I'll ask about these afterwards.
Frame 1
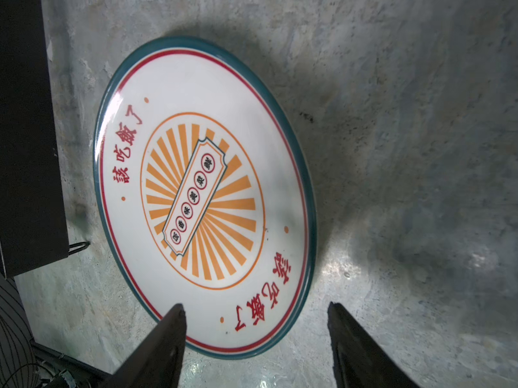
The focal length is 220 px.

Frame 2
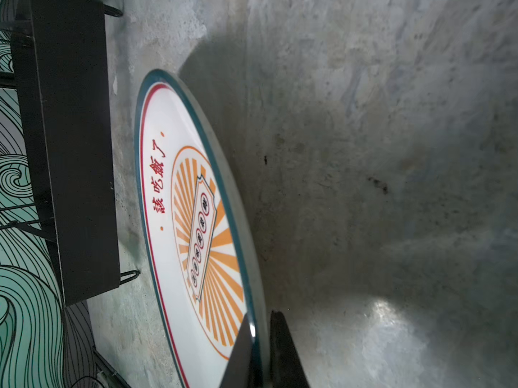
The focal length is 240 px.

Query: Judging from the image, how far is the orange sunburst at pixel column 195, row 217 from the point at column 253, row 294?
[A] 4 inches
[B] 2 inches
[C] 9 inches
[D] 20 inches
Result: A
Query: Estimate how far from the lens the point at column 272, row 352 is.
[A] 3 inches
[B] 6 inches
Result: A
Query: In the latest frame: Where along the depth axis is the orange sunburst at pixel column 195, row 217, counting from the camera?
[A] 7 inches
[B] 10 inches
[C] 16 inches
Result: A
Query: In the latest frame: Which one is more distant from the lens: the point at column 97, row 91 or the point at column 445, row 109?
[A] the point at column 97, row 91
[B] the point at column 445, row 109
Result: A
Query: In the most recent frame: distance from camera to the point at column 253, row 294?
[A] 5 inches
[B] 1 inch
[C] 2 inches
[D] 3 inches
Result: D
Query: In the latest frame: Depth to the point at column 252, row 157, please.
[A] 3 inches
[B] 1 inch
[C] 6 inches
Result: C
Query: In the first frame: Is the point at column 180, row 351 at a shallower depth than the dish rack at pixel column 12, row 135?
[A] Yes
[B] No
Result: A
